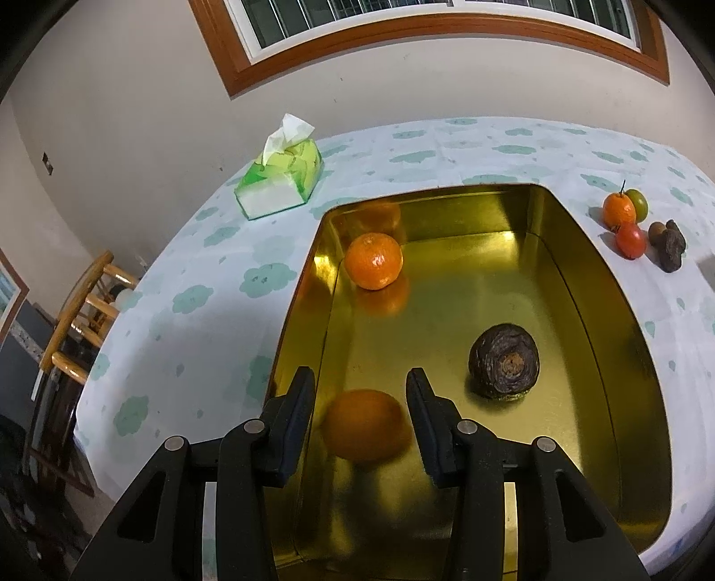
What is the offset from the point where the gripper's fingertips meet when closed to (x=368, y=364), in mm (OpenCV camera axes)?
(6, 3, 34)

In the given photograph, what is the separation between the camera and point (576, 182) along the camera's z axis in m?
0.232

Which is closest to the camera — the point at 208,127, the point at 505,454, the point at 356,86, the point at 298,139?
the point at 505,454

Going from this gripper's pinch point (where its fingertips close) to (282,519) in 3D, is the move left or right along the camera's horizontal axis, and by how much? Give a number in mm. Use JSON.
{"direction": "left", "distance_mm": 36}

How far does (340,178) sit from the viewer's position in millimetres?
359

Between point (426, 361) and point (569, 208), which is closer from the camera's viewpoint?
point (426, 361)

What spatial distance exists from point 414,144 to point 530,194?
283mm

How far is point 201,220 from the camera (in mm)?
433

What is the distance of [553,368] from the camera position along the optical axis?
0.417ft

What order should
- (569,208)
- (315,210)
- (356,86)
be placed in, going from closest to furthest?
(569,208) < (315,210) < (356,86)

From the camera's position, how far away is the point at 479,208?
18.9 cm

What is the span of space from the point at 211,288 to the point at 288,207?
0.481 feet

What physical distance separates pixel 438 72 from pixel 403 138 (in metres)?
0.368

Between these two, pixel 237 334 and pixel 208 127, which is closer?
pixel 237 334

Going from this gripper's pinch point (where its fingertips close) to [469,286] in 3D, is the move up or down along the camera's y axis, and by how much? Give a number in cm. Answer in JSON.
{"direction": "up", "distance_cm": 4.6}

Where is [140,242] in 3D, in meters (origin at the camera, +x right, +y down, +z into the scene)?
(-1.366, -0.376, 1.289)

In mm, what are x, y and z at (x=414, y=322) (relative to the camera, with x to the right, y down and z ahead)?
(35, 13, 175)

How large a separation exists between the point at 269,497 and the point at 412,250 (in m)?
0.195

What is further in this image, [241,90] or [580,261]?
[241,90]

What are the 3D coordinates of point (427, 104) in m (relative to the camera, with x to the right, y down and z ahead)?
(0.192, -0.553, 0.605)

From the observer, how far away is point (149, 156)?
2.707 ft

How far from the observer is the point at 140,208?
1.073m

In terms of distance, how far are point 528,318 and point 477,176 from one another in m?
0.205

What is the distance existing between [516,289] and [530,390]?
7.4 centimetres

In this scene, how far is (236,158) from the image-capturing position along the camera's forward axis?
830mm

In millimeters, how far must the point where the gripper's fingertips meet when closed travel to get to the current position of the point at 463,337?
71

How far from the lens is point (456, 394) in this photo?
0.452ft
